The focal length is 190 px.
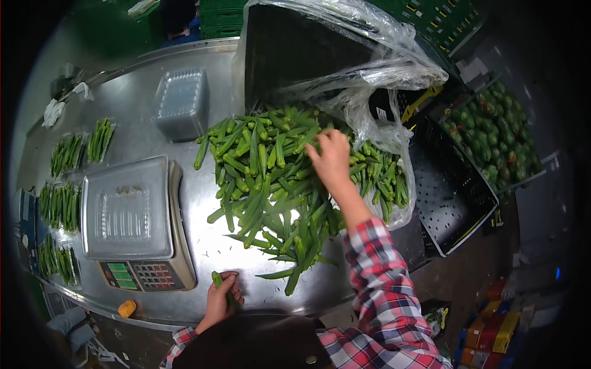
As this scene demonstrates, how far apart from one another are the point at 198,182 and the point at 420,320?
57.7cm

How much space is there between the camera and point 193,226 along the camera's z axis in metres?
0.437

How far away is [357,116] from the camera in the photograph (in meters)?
0.459

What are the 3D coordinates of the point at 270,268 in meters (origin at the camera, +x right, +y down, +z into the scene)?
(-0.076, 0.216, 0.456)

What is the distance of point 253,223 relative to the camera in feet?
1.445

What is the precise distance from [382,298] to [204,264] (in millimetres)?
417

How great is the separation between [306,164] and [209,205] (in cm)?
27.9

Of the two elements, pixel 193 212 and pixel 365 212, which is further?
pixel 193 212

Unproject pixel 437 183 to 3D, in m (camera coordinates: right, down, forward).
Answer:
(0.741, -0.008, 0.818)

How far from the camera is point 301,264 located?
17.20 inches

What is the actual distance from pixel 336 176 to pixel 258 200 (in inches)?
7.50

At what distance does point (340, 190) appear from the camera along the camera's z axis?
1.171 feet

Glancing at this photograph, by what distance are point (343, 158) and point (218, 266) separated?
0.399 meters

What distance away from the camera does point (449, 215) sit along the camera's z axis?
775mm

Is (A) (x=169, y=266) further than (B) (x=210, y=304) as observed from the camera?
Yes

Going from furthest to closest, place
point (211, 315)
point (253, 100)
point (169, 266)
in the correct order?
point (253, 100) → point (169, 266) → point (211, 315)

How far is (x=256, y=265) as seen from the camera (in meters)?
0.449

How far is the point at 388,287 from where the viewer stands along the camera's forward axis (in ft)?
0.770

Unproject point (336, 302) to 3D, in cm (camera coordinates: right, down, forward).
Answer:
(10.7, 33.7, 46.2)

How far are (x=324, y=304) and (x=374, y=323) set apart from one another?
0.289 m

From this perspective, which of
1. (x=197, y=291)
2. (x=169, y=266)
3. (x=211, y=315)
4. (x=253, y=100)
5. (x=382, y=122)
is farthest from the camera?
(x=382, y=122)

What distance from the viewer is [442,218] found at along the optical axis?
0.791 metres
